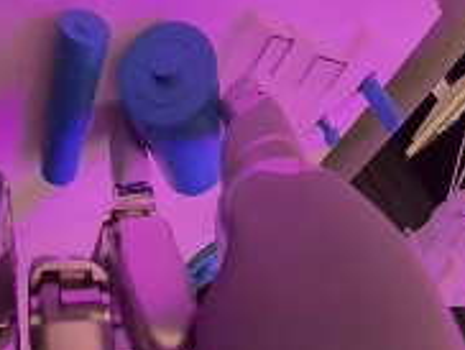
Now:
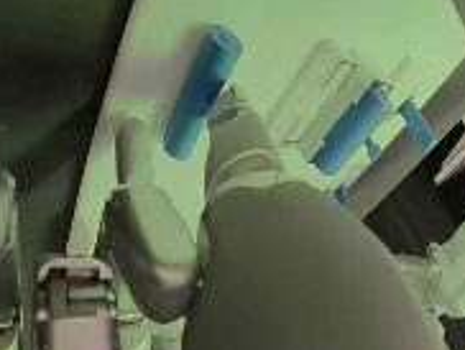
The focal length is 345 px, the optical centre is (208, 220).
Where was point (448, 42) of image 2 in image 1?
[413, 10]
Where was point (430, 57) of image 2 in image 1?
[392, 27]
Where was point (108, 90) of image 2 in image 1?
out of view
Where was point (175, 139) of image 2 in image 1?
[50, 158]
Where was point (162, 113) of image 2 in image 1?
[36, 127]
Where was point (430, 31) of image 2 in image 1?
out of view
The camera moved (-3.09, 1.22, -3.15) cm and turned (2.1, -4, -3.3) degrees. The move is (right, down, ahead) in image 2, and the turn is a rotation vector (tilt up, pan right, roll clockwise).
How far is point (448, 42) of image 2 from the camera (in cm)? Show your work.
In image 1: (413, 10)
Lens distortion: too large to triangulate
Depth ≈ 25.9 cm
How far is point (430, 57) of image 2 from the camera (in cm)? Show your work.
In image 1: (392, 27)
Lens distortion: too large to triangulate
Depth ≈ 26.0 cm
